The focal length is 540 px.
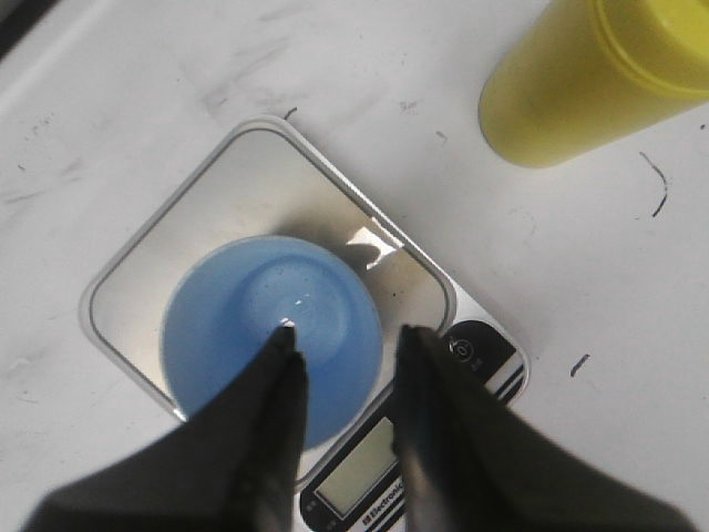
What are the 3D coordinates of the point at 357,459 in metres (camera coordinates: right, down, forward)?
(0.001, 0.113, 0.283)

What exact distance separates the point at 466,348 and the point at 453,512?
0.205m

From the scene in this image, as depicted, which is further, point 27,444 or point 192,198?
point 27,444

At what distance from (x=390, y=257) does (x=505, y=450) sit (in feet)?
0.633

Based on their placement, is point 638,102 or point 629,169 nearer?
point 638,102

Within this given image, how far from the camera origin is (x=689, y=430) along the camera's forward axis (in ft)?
0.967

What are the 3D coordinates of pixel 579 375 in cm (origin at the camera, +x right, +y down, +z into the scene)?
(12.2, 7.2, 29.6)

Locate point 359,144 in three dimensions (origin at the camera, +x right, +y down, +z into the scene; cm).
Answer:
(0.2, -5.3, 29.9)

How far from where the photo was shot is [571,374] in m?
0.296

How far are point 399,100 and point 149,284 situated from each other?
0.162 m

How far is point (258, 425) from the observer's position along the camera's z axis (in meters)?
0.080

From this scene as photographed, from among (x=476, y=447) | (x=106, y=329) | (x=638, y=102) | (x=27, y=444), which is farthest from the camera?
(x=27, y=444)

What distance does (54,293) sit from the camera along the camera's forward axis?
298mm

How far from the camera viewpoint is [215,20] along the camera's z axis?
0.299 metres

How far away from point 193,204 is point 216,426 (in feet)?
0.649

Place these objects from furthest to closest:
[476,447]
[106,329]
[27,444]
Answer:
[27,444] → [106,329] → [476,447]

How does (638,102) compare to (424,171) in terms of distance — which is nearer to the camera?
(638,102)

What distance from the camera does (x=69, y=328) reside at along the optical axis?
0.298 m

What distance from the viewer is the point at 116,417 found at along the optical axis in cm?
29.7

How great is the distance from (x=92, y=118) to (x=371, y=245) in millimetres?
170

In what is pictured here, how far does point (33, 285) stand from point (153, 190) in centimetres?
8.3

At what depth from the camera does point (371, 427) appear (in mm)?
281

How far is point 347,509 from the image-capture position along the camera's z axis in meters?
0.284
